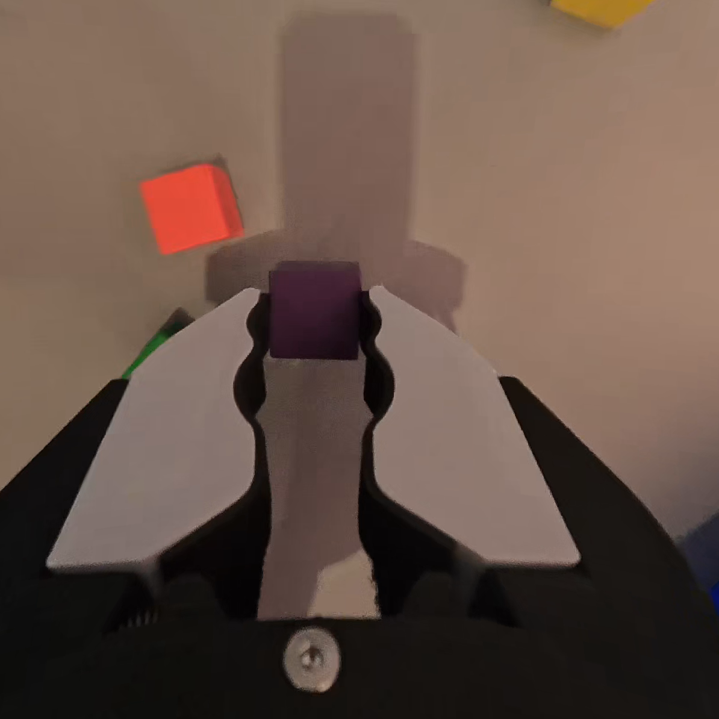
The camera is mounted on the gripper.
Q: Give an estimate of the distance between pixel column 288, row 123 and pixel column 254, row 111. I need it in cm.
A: 1.3cm or so.
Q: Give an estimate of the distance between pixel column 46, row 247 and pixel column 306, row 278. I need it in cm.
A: 12.6cm or so.
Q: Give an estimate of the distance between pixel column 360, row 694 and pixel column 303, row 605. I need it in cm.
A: 19.4cm or so.
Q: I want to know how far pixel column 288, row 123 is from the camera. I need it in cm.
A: Looks like 17.3cm.
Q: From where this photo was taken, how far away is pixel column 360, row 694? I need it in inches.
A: Roughly 2.0in from the viewpoint.
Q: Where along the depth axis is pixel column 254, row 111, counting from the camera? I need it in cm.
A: The depth is 17.2cm.
